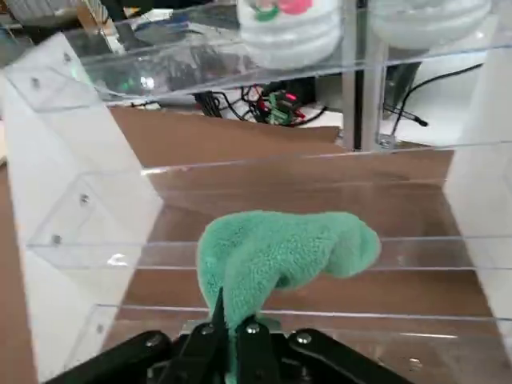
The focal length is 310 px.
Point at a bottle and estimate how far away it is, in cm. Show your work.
Pixel: (285, 34)
Endpoints: (241, 34), (342, 34)
Apparent size = 342 - 241 = 101 px
Actual size ≈ 6.2 cm
Depth = focal length * actual size / apparent size = 310 * 6.2 / 101 = 19.0 cm
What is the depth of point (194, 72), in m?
0.21
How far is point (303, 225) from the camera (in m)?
0.14
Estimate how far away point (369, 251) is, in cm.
15.3
